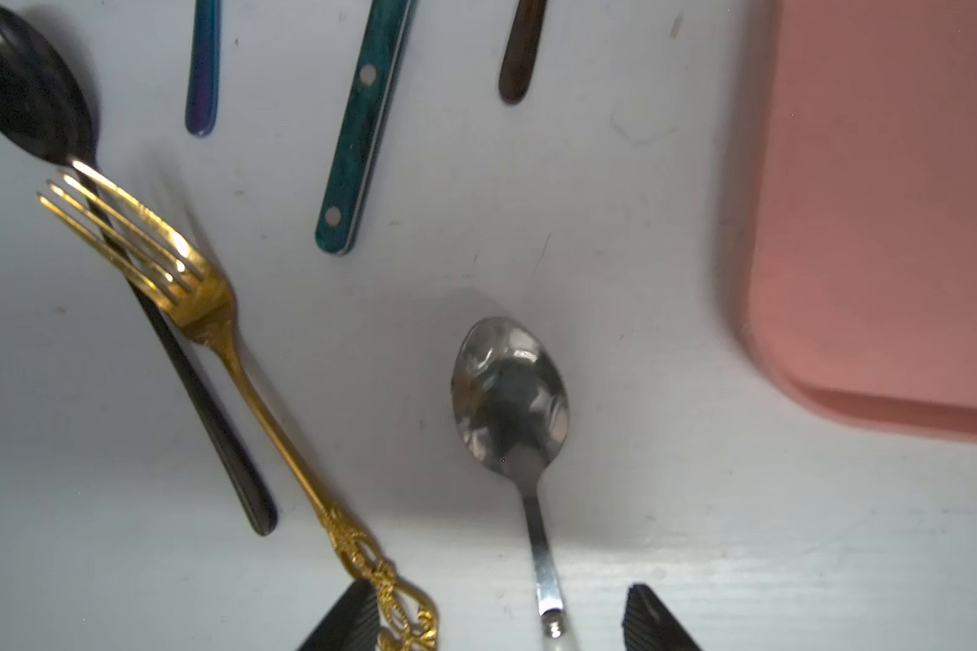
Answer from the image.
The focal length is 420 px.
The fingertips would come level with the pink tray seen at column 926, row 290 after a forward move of 5.7 cm.
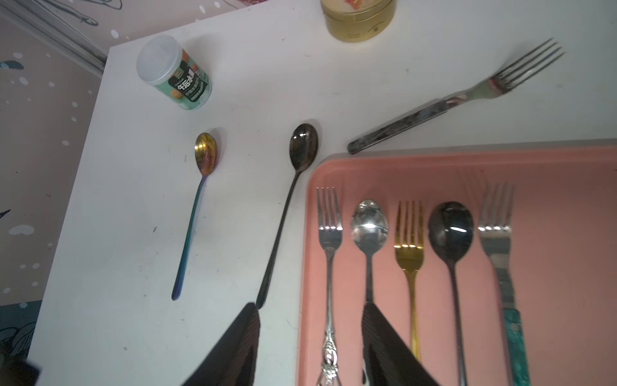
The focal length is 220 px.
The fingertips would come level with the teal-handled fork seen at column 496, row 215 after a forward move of 11.7 cm.
